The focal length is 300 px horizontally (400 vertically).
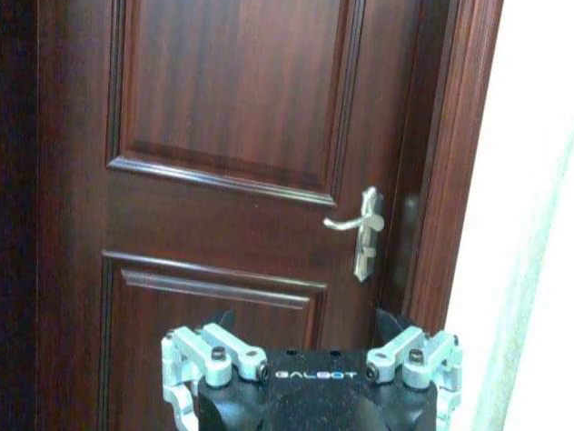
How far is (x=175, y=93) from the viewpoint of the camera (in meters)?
0.57

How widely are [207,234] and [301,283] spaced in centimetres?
20.9

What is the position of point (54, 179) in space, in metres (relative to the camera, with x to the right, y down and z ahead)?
(-0.446, -0.052, 0.577)

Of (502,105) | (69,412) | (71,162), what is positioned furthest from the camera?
(69,412)

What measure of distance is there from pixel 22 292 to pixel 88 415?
24.3 centimetres

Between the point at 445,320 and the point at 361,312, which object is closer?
the point at 445,320

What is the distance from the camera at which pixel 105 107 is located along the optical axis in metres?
0.57

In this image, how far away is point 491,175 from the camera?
0.53m

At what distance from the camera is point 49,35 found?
21.30 inches

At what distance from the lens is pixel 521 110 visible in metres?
0.52

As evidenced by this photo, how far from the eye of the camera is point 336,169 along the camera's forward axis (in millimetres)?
608

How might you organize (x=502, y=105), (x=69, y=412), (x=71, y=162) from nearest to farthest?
1. (x=502, y=105)
2. (x=71, y=162)
3. (x=69, y=412)

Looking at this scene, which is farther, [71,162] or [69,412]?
[69,412]

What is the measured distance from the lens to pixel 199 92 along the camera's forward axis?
576 mm

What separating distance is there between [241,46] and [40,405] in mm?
695

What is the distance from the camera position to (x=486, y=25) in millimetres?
478

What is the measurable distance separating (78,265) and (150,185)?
19.2cm

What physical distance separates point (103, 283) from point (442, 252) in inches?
26.04

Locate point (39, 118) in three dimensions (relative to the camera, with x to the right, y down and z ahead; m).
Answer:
(-0.458, -0.134, 0.557)

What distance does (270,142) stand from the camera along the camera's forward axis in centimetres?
59.4

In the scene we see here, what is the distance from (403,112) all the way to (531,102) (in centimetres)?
21.4

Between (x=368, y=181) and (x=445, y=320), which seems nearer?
(x=445, y=320)

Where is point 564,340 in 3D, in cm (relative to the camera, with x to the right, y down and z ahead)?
(55.8, 18.9, 58.3)
